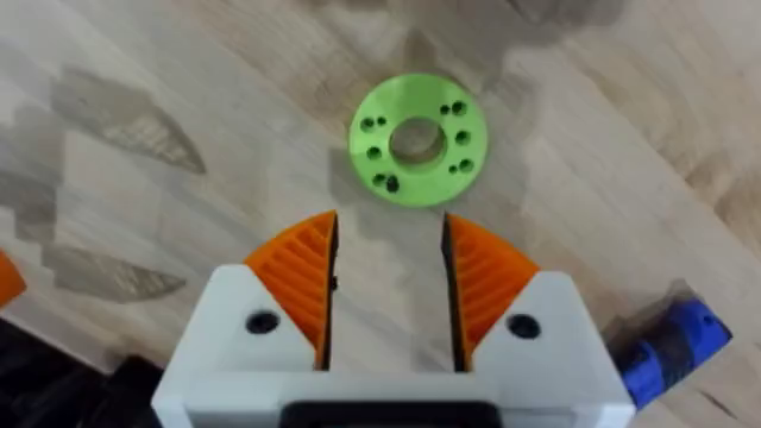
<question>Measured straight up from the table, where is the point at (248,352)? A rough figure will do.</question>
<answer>Its height is 21 centimetres.</answer>
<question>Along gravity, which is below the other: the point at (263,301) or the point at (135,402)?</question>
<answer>It's the point at (135,402).</answer>
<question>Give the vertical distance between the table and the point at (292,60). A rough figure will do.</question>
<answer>Its height is 0 centimetres.</answer>
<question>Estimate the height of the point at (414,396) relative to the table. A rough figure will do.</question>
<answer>Its height is 23 centimetres.</answer>
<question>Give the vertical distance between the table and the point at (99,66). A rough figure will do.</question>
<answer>Its height is 0 centimetres.</answer>
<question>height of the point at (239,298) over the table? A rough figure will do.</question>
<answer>Its height is 19 centimetres.</answer>
